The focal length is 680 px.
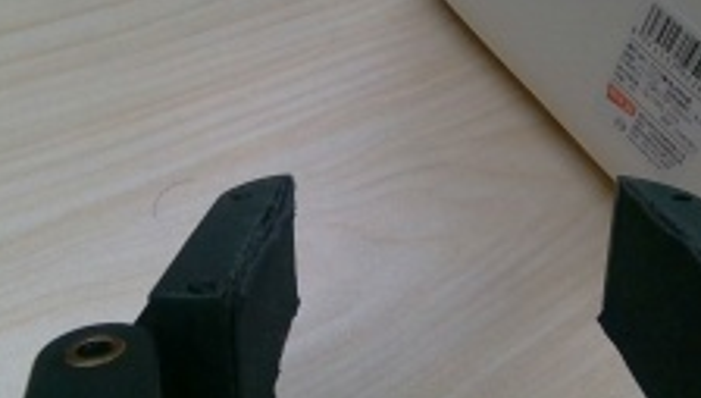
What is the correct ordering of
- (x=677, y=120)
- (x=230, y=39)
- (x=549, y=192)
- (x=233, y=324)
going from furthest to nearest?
(x=230, y=39), (x=549, y=192), (x=677, y=120), (x=233, y=324)

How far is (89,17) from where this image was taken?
0.229 metres

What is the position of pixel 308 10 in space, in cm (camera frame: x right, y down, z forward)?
(-1.4, -6.4, 23.2)

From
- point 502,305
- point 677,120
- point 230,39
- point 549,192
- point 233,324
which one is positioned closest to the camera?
point 233,324

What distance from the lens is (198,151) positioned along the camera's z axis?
0.198 meters

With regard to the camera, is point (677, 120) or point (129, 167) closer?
point (677, 120)

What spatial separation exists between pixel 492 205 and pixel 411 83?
51 millimetres

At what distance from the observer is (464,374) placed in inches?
6.31

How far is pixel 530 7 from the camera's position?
17.9cm

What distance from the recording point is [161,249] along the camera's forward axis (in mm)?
179

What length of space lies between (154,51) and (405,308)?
0.117 metres

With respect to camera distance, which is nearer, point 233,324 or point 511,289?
point 233,324

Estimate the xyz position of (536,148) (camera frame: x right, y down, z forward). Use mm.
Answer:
(56, -15, 199)

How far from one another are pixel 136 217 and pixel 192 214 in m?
0.015

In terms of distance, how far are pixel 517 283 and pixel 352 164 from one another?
0.189 feet

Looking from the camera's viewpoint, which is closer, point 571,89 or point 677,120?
point 677,120

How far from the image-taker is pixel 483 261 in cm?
17.8

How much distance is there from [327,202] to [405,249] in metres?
0.026

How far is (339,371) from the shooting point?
0.161 m

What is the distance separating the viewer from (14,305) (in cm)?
17.0

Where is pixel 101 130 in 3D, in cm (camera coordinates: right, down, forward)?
(-7.2, -2.0, 20.2)

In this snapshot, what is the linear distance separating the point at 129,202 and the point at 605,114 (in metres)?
0.127

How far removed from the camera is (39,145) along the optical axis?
0.652 ft
